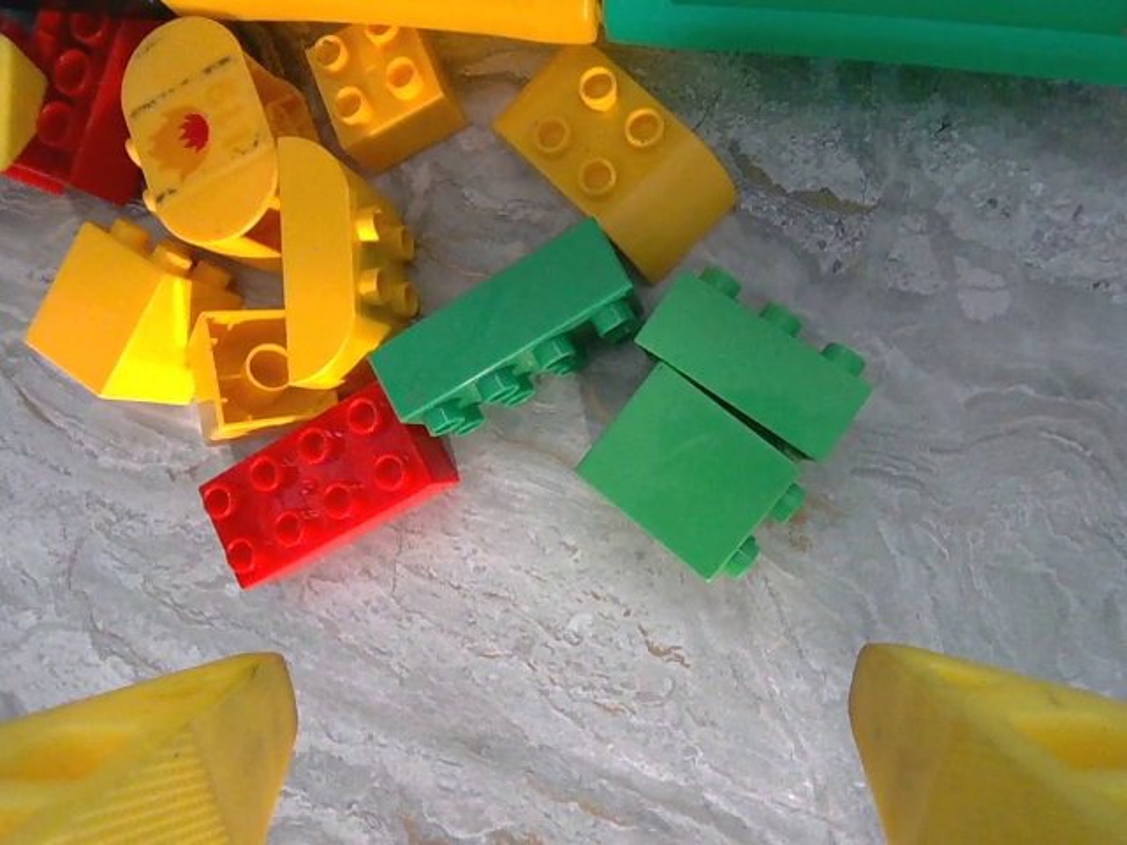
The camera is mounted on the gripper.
At its longest, the green lego seen at [525, 324] measures roughly 6.3 centimetres.
Measured from the camera, the closer of the red lego seen at [354, 467] and the green container seen at [1046, 39] is the green container.
Relative to the camera, the green lego seen at [525, 324] sits at a depth of 15.8 centimetres.
